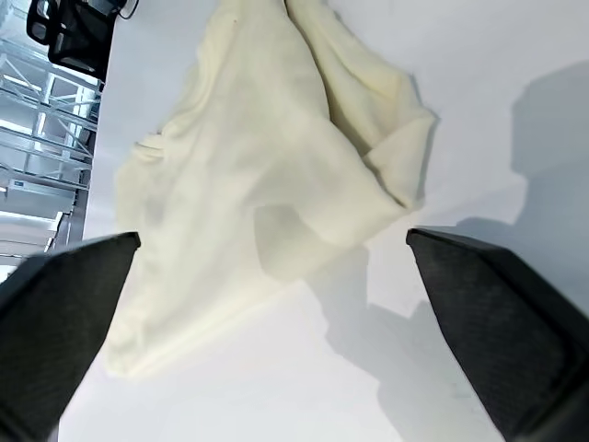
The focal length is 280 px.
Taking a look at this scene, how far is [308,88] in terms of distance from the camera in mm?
148

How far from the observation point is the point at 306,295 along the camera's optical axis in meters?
0.138

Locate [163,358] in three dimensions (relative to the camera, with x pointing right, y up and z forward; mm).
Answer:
(-108, -102, 230)

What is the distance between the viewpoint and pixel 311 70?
0.151m

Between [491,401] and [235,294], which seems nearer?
[491,401]

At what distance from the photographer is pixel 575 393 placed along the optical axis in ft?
0.139

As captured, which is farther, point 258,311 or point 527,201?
point 258,311

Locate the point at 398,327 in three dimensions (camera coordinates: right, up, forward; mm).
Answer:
(39, -35, 106)

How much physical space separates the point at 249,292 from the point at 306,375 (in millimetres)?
55

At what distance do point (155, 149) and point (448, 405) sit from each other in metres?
0.368

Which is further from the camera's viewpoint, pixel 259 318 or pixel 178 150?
pixel 178 150

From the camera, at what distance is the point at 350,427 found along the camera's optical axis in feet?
0.364

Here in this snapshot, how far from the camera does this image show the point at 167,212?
10.86 inches

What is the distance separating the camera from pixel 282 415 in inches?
5.32

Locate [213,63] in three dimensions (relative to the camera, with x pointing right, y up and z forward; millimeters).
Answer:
(-77, 162, 266)

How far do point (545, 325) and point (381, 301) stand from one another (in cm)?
6.4

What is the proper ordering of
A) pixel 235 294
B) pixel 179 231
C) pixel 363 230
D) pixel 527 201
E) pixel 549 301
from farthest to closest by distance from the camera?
1. pixel 179 231
2. pixel 235 294
3. pixel 363 230
4. pixel 527 201
5. pixel 549 301

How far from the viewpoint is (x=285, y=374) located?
5.47 inches

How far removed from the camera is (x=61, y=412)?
0.207 ft

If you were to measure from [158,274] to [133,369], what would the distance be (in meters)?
0.096

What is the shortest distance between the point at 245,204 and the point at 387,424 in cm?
13.4

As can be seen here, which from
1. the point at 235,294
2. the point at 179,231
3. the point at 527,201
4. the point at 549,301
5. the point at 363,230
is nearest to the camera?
the point at 549,301

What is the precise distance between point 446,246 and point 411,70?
81 millimetres
